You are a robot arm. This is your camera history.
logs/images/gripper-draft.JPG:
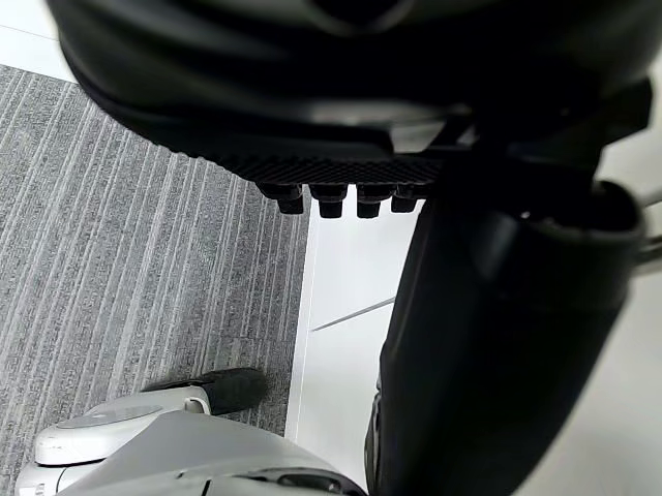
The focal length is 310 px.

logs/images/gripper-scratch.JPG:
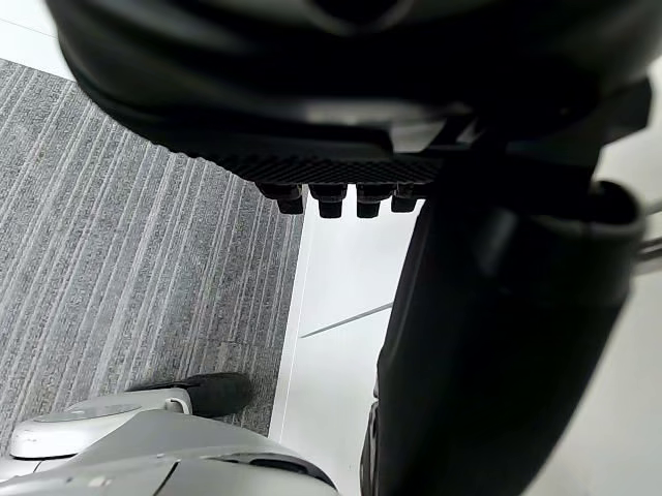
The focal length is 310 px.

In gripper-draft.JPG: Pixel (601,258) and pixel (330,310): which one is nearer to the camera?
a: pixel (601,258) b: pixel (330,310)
a
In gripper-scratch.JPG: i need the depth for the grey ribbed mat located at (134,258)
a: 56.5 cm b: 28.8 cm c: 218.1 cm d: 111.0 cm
a
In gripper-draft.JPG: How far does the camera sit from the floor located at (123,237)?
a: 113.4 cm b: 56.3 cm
b
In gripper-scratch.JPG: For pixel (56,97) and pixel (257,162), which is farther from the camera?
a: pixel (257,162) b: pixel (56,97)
b
